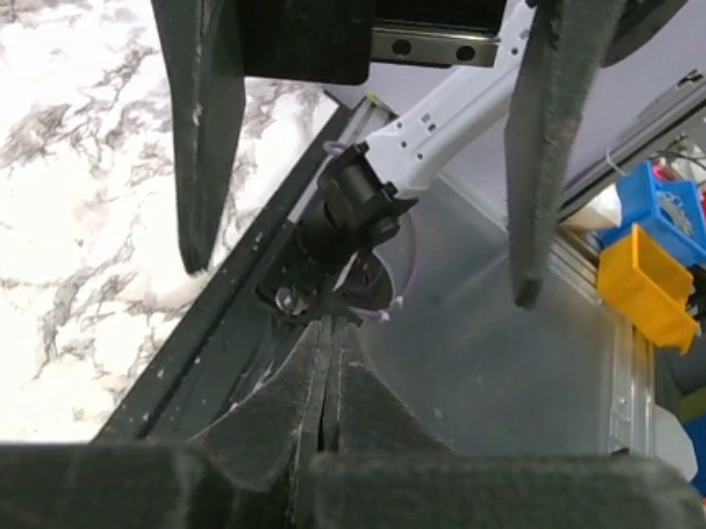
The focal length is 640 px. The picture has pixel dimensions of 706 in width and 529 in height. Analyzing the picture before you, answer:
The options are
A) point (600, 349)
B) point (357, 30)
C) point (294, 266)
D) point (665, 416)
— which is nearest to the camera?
point (357, 30)

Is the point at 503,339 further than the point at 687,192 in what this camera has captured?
No

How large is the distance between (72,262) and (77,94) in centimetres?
19.2

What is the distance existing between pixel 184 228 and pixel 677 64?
0.759m

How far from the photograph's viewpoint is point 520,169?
162 mm

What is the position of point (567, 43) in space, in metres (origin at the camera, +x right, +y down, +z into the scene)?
(0.047, -0.049, 0.140)

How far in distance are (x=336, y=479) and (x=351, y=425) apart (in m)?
0.054

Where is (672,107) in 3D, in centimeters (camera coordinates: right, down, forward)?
(38.2, -18.8, 75.5)

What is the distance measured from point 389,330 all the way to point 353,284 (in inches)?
2.51

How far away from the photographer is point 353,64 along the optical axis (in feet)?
0.634

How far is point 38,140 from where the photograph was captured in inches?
22.70

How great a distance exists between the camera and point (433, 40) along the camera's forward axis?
193 millimetres

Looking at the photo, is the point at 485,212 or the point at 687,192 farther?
the point at 687,192

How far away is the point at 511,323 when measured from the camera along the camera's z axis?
83.6 cm

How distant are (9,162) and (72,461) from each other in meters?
0.594

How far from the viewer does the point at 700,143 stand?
30.74 inches

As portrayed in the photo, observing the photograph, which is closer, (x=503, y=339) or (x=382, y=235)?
(x=382, y=235)

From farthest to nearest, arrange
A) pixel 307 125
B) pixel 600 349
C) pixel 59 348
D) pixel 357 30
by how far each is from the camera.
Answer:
pixel 600 349
pixel 307 125
pixel 59 348
pixel 357 30

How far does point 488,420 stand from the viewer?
721 mm

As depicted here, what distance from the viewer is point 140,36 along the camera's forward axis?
28.19 inches

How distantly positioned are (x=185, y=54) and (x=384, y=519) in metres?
0.132

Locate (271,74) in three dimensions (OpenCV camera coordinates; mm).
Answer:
(-25, -59, 198)

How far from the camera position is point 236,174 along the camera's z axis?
69.6cm
